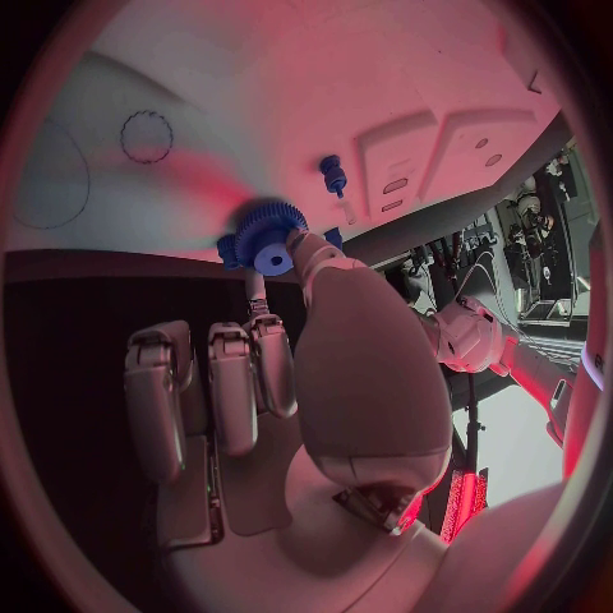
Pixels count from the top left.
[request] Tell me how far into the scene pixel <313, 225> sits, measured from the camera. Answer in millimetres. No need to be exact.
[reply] 174
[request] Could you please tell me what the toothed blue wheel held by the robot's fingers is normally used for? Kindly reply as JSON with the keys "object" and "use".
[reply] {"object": "gear", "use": "transmitting rotation and torque between parts of a machine"}
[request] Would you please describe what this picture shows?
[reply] A robotic hand holds a blue toothed part at the edge of a pale work surface where a smaller blue part lies, with another robot arm and cluttered equipment in the background under reddish light.
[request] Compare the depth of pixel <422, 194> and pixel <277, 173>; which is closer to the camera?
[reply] pixel <277, 173>
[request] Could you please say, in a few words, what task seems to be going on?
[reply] Handling or assembling blue gear parts
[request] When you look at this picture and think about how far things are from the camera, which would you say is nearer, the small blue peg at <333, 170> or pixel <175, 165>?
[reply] pixel <175, 165>
